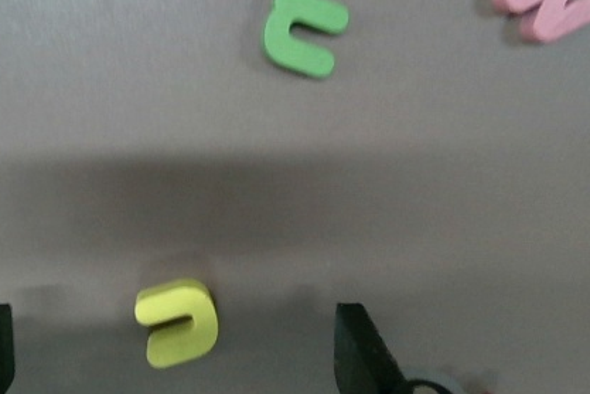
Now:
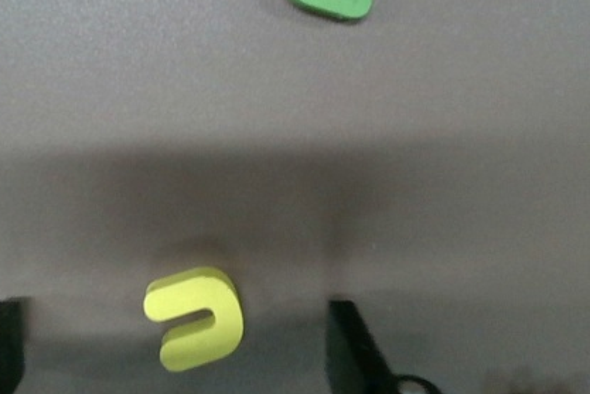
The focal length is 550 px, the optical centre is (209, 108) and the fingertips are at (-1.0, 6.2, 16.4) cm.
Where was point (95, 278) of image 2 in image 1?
[86, 272]
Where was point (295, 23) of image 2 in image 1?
[270, 78]
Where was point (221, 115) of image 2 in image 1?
[205, 149]
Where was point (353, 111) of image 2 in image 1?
[316, 150]
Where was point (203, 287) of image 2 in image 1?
[184, 296]
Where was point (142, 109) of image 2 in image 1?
[137, 143]
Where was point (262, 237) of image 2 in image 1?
[237, 250]
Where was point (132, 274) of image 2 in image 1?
[121, 271]
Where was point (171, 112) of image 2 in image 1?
[163, 146]
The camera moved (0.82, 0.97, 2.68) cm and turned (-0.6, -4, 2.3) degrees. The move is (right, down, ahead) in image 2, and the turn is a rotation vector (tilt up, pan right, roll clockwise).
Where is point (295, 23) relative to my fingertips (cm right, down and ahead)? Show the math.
Same point in image 1: (270, 78)
Lens distortion: small
Corrected for the turn = (270, 78) rotated by (0.6, 4, -2.3) degrees = (308, 69)
Parallax in y = 69 − 23 = 46 px
Pixels from centre = 69 − 108 = -39 px
Depth = (focal length × move down − pixels from centre × move ahead) / parallax = (550 × 0.97 − (-39) × 2.68) / 46 = (533.5 − (-104.52)) / 46 = 638.02 / 46 = 13.9 cm
Right of the camera = (x − centre x) × depth / focal length = (295 − 209) × 13.9 / 550 = 2.2 cm
Down from the camera = (y − centre y) × depth / focal length = (23 − 108) × 13.9 / 550 = -2.1 cm
Offset = (right, down, depth) − fingertips = (2.2, -2.1, 13.9) − (-1.0, 6.2, 16.4) = (3.2, -8.3, -2.5) cm
Would the fingertips close on that exact spot? no
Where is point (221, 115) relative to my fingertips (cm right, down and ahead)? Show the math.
Same point in image 1: (205, 149)
Lens distortion: small
Corrected for the turn = (205, 149) rotated by (0.6, 4, -2.3) degrees = (245, 143)
Parallax in y = 143 − 115 = 28 px
Pixels from centre = 143 − 108 = 35 px
Depth = (focal length × move down − pixels from centre × move ahead) / parallax = (550 × 0.97 − 35 × 2.68) / 28 = (533.5 − 93.8) / 28 = 439.7 / 28 = 15.7 cm
Right of the camera = (x − centre x) × depth / focal length = (221 − 209) × 15.7 / 550 = 0.3 cm
Down from the camera = (y − centre y) × depth / focal length = (115 − 108) × 15.7 / 550 = 0.2 cm
Offset = (right, down, depth) − fingertips = (0.3, 0.2, 15.7) − (-1.0, 6.2, 16.4) = (1.3, -6.0, -0.7) cm
Would the fingertips close on that exact spot? no
